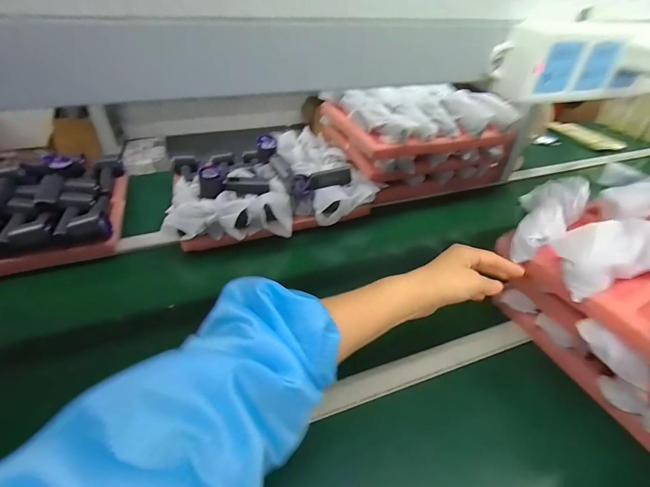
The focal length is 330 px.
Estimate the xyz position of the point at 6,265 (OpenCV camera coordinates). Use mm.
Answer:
(-560, 39, 586)

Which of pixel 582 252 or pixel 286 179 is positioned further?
pixel 286 179

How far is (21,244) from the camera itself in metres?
0.595

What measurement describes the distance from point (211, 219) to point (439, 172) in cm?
59.6

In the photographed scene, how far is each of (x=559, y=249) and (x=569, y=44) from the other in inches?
11.49

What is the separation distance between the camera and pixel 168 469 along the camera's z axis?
0.582 ft

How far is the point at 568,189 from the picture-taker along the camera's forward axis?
0.505 metres

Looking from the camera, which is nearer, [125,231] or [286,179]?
[286,179]

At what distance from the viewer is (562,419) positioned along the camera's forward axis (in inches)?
22.99

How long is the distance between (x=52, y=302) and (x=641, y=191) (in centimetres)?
113.3

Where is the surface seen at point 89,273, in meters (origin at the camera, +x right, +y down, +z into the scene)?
(-0.489, 0.062, 0.693)

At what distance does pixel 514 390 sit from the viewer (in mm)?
639

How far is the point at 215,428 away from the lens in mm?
196

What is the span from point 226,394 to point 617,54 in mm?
377

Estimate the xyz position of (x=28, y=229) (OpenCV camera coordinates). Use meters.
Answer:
(-0.544, -0.026, 0.613)

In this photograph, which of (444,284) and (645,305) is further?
(645,305)

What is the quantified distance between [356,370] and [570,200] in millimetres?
406

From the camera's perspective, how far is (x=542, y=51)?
23.7cm

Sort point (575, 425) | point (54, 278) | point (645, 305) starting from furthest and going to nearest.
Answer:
point (54, 278)
point (575, 425)
point (645, 305)

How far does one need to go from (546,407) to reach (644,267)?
31.9cm

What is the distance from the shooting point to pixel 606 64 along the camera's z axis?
0.262 m

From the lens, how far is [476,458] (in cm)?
63.1

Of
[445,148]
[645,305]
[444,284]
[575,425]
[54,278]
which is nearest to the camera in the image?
[444,284]
